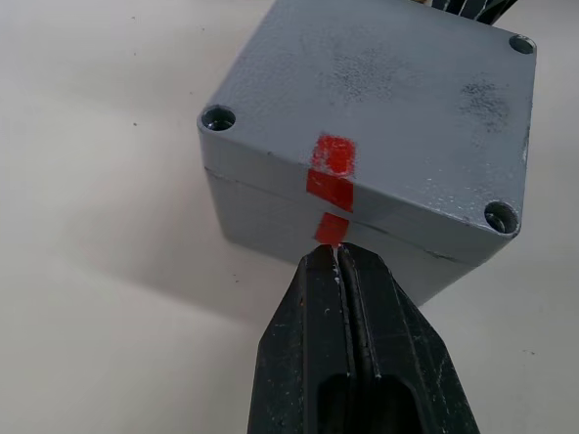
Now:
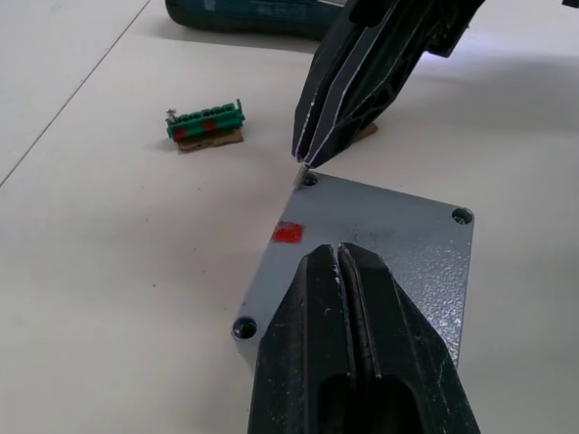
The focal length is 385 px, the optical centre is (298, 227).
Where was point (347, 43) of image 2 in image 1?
out of view
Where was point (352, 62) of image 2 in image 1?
out of view
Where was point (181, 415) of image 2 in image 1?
[156, 251]
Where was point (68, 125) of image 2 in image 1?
out of view
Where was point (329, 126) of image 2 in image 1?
out of view
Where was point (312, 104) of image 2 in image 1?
out of view
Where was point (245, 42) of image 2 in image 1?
out of view
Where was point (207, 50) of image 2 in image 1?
out of view
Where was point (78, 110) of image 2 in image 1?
out of view
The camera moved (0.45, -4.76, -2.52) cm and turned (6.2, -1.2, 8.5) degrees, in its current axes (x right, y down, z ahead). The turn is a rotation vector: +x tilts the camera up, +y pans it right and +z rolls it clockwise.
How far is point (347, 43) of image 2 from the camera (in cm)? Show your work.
Match in image 1: out of view, so can't triangulate
Estimated depth ≈ 13.1 cm
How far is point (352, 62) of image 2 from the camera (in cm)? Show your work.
Match in image 1: out of view, so can't triangulate
Estimated depth ≈ 12.8 cm
